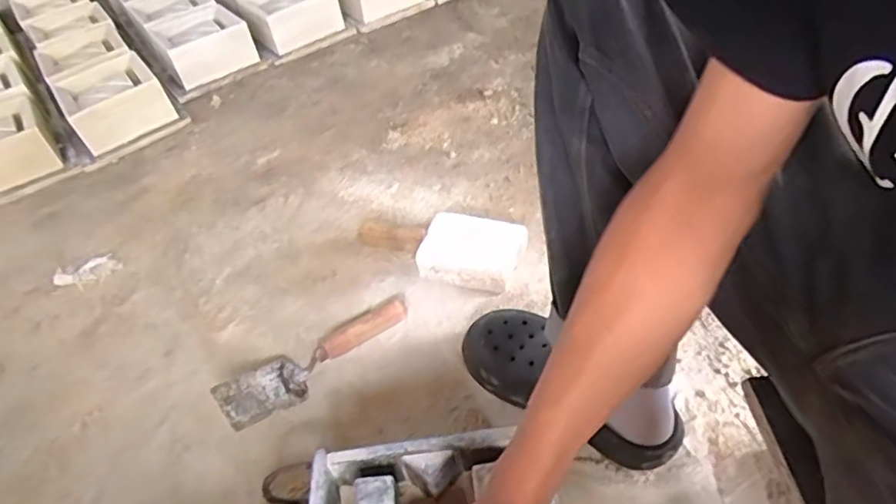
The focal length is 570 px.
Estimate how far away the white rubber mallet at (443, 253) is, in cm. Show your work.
Endpoints: (357, 233), (519, 261)
Actual size ≈ 24.9 cm
Apparent size = √((519 − 357)² + (261 − 233)²) = 164 px
Distance = focal length × actual size ÷ apparent size = 570 × 24.9 ÷ 164 = 86.5 cm
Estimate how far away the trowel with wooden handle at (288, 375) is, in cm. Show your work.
Endpoints: (217, 405), (407, 310)
Actual size ≈ 28.4 cm
Apparent size = √((407 − 217)² + (405 − 310)²) = 212 px
Distance = focal length × actual size ÷ apparent size = 570 × 28.4 ÷ 212 = 76.4 cm
